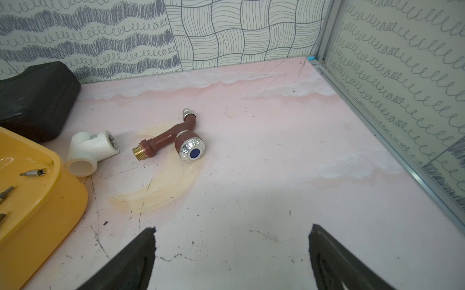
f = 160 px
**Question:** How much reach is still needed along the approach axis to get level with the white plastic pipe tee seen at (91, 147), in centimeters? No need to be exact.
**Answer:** Approximately 14 centimeters.

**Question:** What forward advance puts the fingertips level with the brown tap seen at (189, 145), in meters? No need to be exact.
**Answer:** Approximately 0.13 meters.

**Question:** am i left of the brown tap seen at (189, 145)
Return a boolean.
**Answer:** False

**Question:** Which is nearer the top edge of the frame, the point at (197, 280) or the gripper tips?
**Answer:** The gripper tips.

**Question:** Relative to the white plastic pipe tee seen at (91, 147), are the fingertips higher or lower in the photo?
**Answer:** Lower.

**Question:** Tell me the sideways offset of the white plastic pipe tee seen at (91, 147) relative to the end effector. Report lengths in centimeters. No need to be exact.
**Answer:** 20 centimeters to the left.

